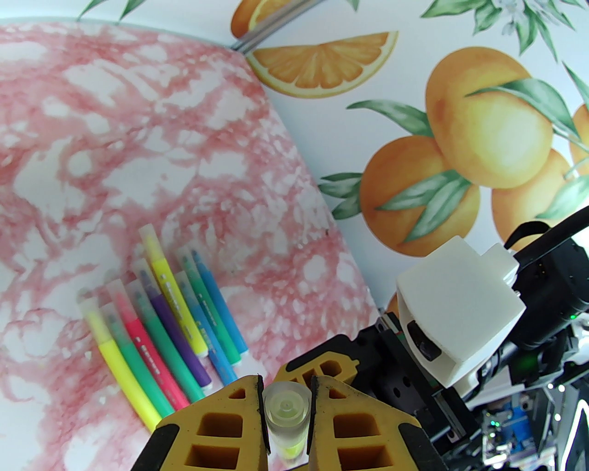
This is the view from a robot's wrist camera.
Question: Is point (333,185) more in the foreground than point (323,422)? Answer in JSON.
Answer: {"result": false}

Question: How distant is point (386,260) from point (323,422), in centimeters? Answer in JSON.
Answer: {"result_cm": 66.2}

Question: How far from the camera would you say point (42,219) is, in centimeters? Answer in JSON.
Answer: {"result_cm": 18.8}

